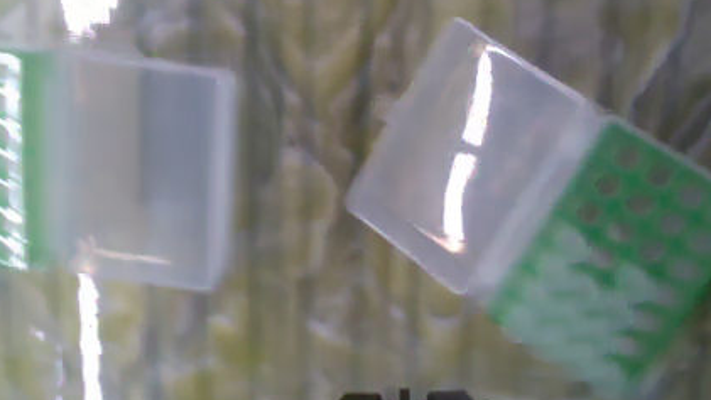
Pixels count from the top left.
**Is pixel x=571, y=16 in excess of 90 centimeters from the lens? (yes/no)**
No

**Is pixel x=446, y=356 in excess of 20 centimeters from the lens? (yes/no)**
Yes

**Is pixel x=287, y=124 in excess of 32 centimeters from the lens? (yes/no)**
Yes

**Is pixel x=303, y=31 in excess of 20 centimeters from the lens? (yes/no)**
Yes

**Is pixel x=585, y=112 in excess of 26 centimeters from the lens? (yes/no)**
Yes

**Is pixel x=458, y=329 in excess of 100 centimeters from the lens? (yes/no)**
No

